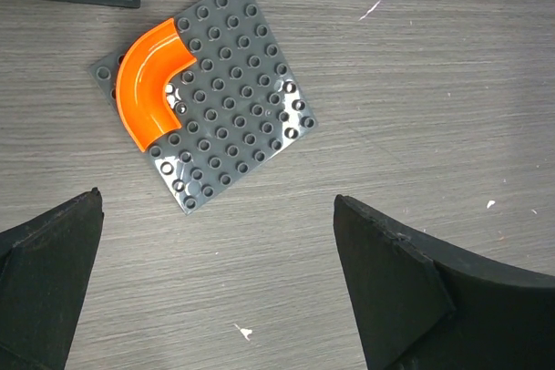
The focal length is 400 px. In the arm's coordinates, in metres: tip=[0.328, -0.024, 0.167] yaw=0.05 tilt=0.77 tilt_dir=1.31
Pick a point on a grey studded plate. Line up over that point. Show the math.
Grey studded plate: at (238, 103)
Going straight down, the gripper lands at: (163, 151)
Offset right in the picture ≈ 0.057 m
Offset up in the picture ≈ 0.033 m
Picture right, in the arm's axes = (cos(yaw), sin(yaw)) = (cos(0.05), sin(0.05)) = (0.999, 0.050)
Picture up, in the arm's axes = (-sin(yaw), cos(yaw)) = (-0.050, 0.999)
Move = offset right × picture right + offset up × picture up = 0.057 × (0.999, 0.050) + 0.033 × (-0.050, 0.999) = (0.055, 0.036) m
Target = tip + move = (0.328, -0.024) + (0.055, 0.036) = (0.383, 0.012) m
Distance to move = √(0.055² + 0.036²) = 0.066 m
Lined up already (within 0.02 m)? 0.066 ≥ 0.02, so no
